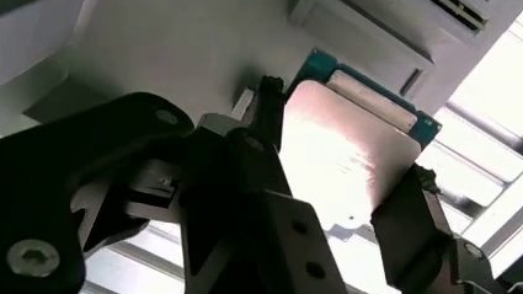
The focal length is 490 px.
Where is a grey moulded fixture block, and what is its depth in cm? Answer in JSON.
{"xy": [348, 32], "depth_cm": 18.2}
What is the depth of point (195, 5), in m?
0.190
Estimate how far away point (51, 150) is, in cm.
8.3
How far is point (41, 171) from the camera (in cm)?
7.8
